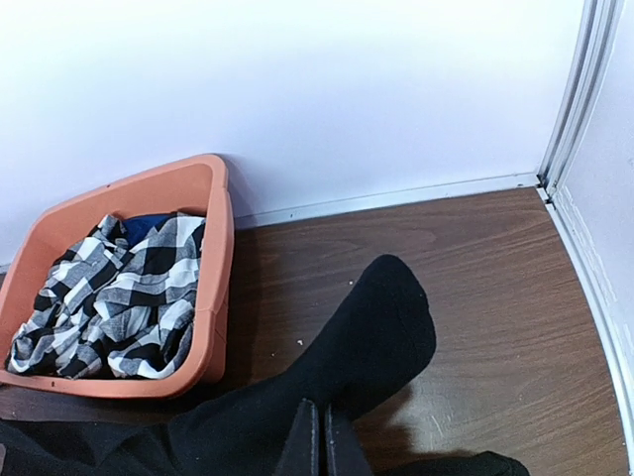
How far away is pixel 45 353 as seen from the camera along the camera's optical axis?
0.842 feet

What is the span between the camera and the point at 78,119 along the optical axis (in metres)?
0.318

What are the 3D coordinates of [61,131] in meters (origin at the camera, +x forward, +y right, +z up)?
(0.326, -0.332, 0.134)

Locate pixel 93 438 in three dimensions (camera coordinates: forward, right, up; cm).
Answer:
(17.7, -16.9, -15.0)

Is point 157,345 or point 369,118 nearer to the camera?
point 157,345

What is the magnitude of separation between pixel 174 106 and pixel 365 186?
25.7 centimetres

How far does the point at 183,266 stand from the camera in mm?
346

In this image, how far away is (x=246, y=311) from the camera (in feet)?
1.233

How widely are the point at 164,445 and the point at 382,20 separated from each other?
37.6 centimetres

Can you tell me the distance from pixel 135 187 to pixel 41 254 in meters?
0.221

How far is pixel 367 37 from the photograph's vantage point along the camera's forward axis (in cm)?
27.6

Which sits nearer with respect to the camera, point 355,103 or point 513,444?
point 513,444

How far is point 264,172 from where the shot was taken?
1.354 ft

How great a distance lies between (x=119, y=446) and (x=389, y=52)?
399 mm

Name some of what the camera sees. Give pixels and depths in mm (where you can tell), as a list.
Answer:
- shirt [382,331]
- corner post [580,79]: 278 mm

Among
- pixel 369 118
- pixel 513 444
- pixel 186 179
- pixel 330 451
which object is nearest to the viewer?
pixel 330 451

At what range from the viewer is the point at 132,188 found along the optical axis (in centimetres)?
39.5

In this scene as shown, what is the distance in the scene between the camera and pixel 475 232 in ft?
1.232
